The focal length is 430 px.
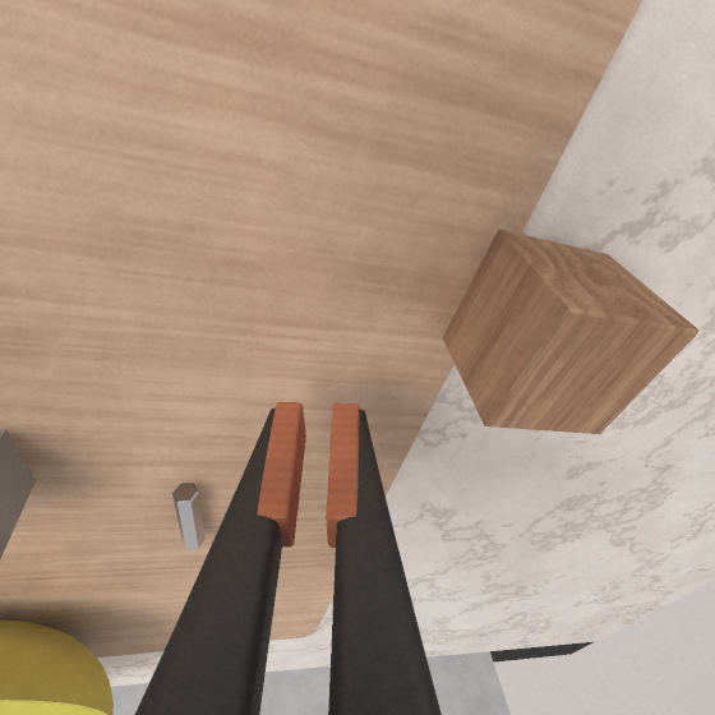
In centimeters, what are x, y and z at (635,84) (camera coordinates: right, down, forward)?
(6.4, -6.2, 9.9)

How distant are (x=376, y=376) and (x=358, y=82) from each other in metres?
0.085

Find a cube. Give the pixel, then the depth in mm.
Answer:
(558, 336), 92 mm

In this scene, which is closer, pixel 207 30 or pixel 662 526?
pixel 207 30

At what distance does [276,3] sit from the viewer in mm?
78

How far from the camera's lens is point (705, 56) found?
3.83 inches

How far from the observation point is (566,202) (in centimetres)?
11.6

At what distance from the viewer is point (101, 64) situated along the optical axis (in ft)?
0.261

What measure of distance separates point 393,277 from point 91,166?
0.075 meters

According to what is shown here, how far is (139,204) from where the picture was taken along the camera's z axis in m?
0.097

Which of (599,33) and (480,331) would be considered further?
(480,331)

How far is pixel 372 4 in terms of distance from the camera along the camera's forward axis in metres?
0.080

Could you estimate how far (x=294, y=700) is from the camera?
1.764ft

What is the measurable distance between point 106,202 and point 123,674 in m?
0.360

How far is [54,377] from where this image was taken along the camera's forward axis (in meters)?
0.125

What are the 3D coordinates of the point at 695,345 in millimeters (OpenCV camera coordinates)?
(129, -5, 165)

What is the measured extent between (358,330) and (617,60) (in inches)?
3.48

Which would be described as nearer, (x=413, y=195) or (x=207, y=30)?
(x=207, y=30)
